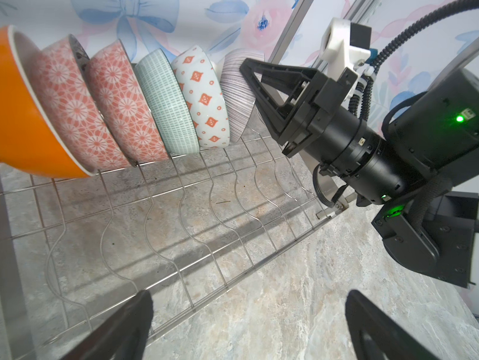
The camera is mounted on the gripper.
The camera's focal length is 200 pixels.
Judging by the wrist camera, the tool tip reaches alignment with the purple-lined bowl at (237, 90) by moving up.
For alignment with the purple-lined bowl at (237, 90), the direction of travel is left.
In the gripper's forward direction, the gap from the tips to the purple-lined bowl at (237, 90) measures 18.3 cm.
